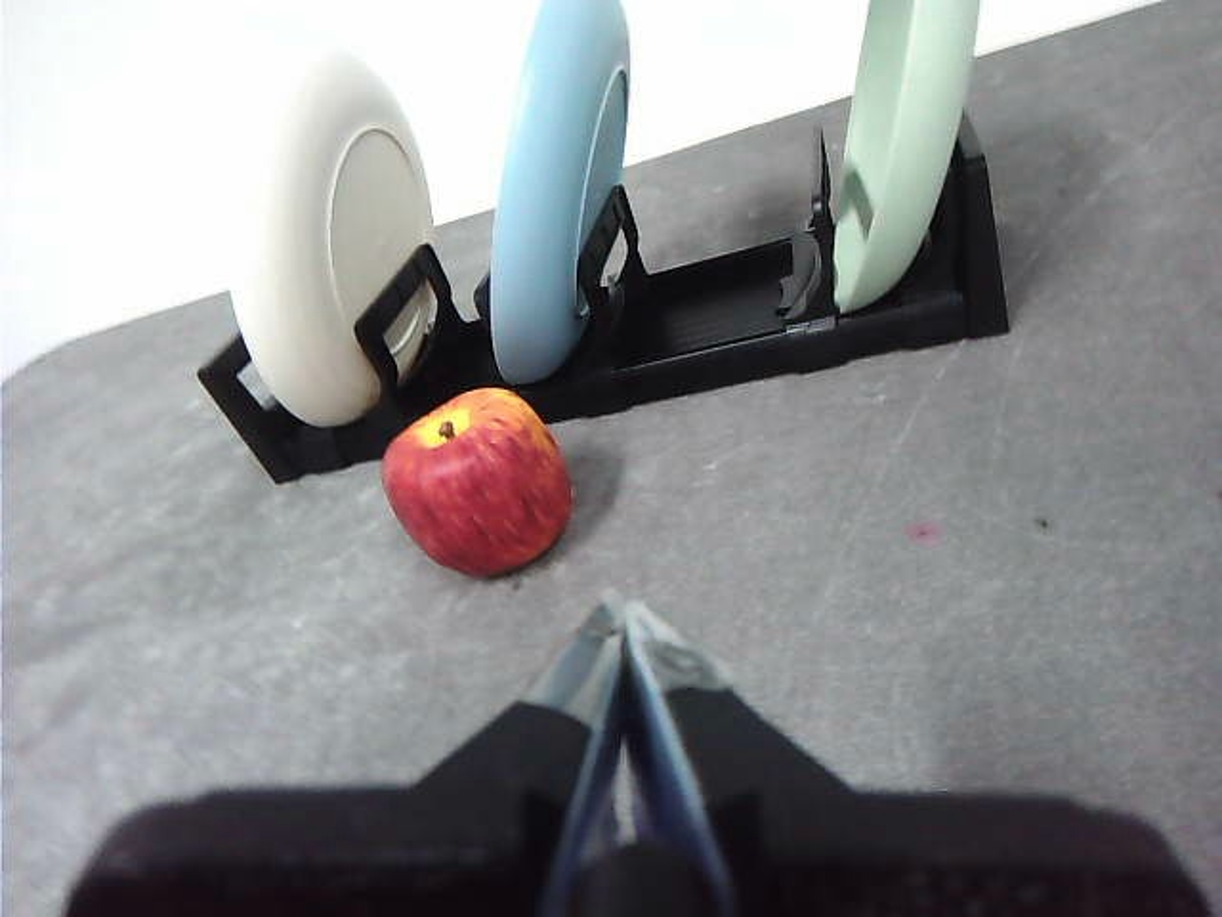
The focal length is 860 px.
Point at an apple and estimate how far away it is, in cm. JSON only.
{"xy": [478, 482], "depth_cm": 32.3}
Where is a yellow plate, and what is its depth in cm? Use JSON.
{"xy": [342, 237], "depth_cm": 41.8}
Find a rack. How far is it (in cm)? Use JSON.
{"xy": [705, 316], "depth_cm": 47.0}
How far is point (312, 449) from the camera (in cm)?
48.7
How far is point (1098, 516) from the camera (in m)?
0.274
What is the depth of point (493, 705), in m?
0.302
